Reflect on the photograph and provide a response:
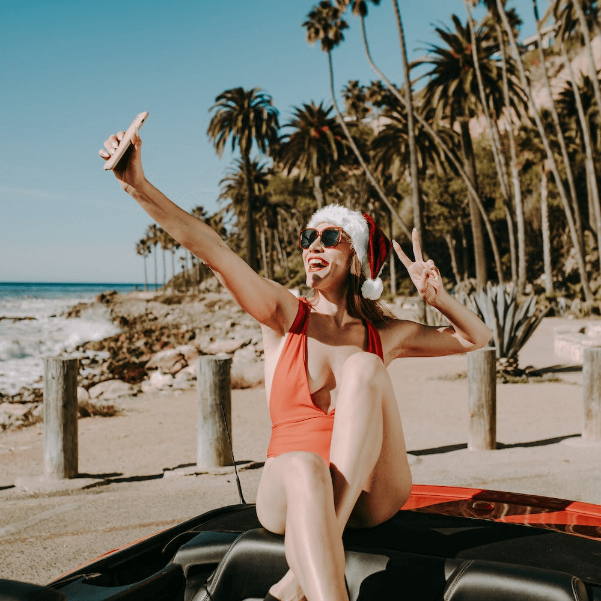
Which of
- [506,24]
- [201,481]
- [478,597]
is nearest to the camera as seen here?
[478,597]

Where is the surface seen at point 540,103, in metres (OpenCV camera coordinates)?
(26.65, -21.92, 76.25)

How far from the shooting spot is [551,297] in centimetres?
2806

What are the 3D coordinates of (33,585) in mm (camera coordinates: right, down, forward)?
(-477, 510, 1229)

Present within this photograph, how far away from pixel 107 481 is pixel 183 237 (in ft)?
14.1

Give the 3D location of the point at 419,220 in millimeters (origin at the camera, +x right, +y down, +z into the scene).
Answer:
(3442, -2327, 19922)

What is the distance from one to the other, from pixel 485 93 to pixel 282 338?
27.9 metres

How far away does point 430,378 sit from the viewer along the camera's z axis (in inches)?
461

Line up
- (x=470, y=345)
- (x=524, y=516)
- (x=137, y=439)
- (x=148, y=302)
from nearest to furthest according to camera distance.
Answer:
(x=524, y=516)
(x=470, y=345)
(x=137, y=439)
(x=148, y=302)

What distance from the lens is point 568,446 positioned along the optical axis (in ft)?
21.4

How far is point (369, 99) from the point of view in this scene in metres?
51.5

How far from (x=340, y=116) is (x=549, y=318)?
37.0ft

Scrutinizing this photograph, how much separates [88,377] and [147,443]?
29.6ft

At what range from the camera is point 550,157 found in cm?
2267

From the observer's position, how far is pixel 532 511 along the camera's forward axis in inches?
82.3

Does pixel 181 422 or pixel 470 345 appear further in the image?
pixel 181 422

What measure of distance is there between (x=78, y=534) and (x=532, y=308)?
9.12 m

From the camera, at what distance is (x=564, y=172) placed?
38.7 meters

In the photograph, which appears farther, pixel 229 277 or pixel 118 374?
pixel 118 374

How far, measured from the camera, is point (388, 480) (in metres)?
2.15

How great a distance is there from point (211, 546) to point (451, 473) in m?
4.26

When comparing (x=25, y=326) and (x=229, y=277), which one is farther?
(x=25, y=326)

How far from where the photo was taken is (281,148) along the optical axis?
4031cm
